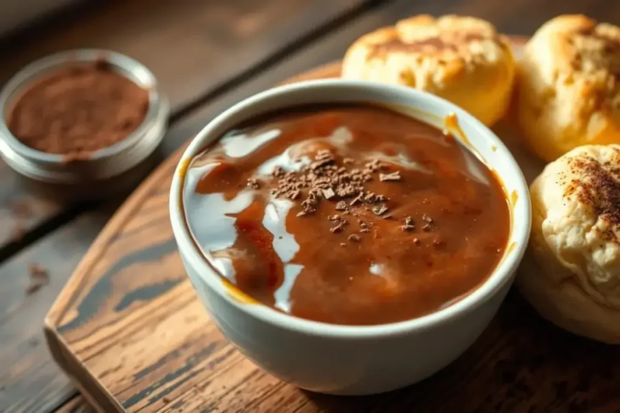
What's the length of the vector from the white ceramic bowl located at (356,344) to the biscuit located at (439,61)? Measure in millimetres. 137 mm.
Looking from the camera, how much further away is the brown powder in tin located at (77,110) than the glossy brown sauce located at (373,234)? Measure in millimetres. 140 mm.
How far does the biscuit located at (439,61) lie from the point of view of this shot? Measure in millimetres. 412 mm.
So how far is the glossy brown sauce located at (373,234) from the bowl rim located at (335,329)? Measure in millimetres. 41 mm.
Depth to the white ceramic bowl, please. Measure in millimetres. 322 mm.
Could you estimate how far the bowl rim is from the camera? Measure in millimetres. 321 mm.
